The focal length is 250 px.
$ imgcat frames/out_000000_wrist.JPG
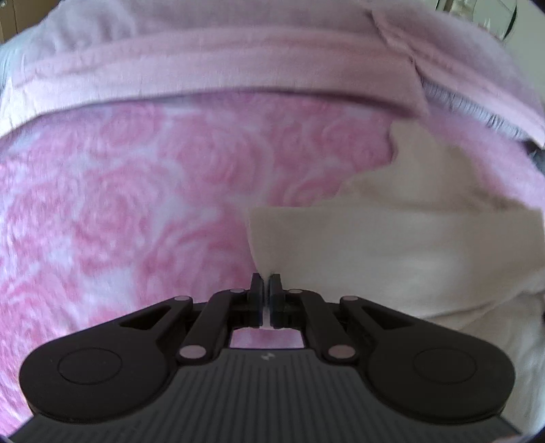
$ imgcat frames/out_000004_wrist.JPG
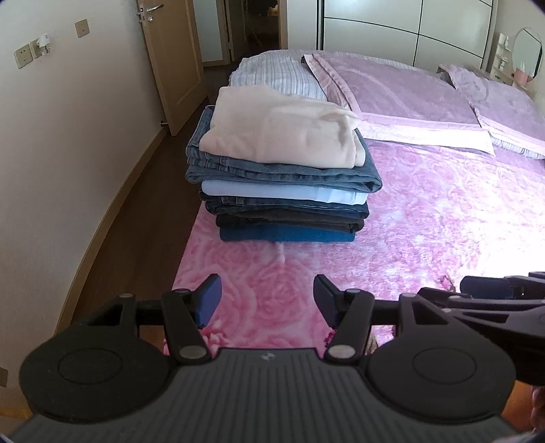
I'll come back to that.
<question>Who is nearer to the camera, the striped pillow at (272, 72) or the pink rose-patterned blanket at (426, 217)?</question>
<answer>The pink rose-patterned blanket.</answer>
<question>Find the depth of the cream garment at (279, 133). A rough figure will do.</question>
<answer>36 centimetres.</answer>
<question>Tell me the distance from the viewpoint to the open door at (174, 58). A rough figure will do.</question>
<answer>154 centimetres.</answer>
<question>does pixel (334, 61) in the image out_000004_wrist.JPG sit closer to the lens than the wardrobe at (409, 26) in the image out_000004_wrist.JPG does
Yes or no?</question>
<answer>Yes.</answer>
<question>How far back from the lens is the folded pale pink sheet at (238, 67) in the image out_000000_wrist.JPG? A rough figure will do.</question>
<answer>27 centimetres.</answer>
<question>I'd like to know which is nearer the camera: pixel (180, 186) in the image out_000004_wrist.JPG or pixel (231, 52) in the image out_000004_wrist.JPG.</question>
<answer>Pixel (180, 186) in the image out_000004_wrist.JPG.</answer>
